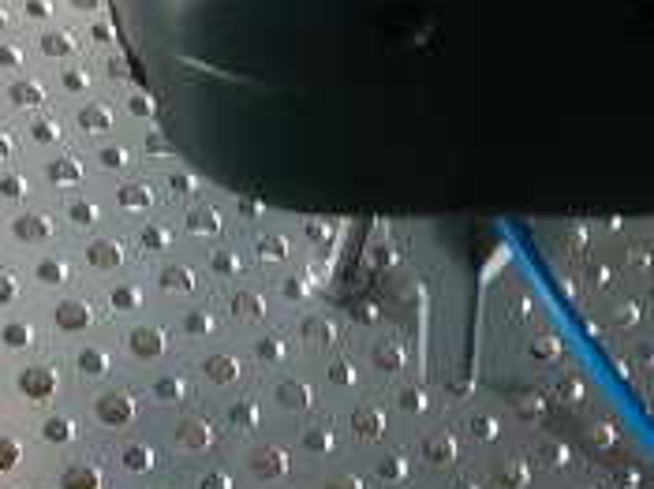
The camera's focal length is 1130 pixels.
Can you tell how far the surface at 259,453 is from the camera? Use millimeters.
Looks like 284 millimeters.
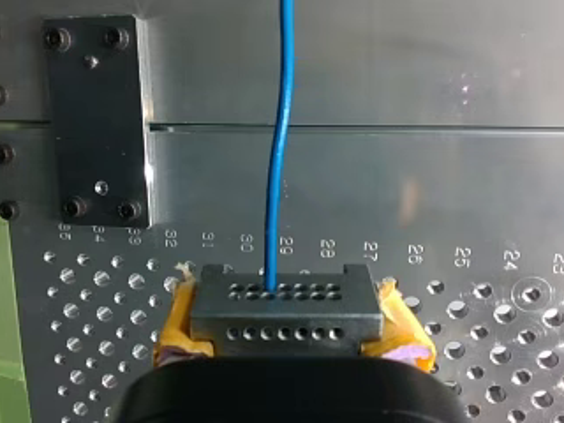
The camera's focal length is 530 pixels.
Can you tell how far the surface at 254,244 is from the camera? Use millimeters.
Looks like 258 millimeters.
